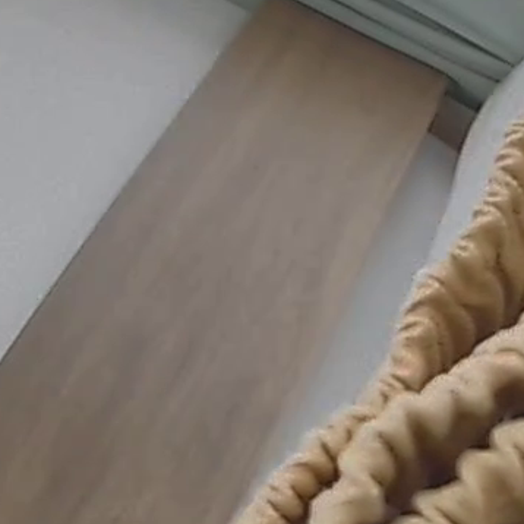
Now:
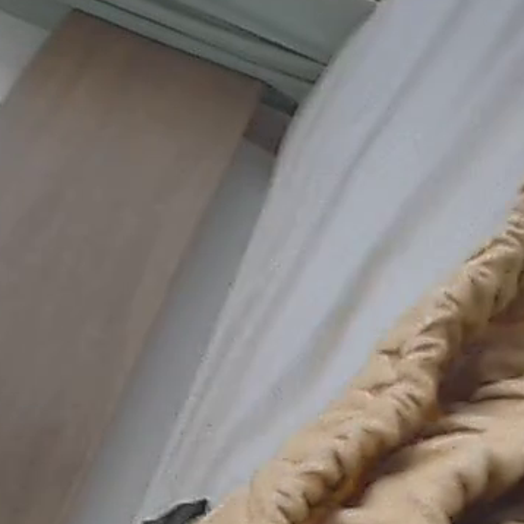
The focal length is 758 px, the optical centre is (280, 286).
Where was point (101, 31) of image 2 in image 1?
[301, 15]
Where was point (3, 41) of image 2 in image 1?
[207, 17]
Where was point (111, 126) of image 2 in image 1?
[310, 104]
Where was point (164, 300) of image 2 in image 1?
[357, 269]
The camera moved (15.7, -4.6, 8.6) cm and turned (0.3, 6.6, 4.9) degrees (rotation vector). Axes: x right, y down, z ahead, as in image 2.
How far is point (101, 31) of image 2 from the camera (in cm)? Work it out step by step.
Match in image 1: (301, 15)
Lens distortion: too large to triangulate
Estimated depth ≈ 132.2 cm
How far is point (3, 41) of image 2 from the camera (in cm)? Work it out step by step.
Match in image 1: (207, 17)
Lens distortion: too large to triangulate
Estimated depth ≈ 132.0 cm
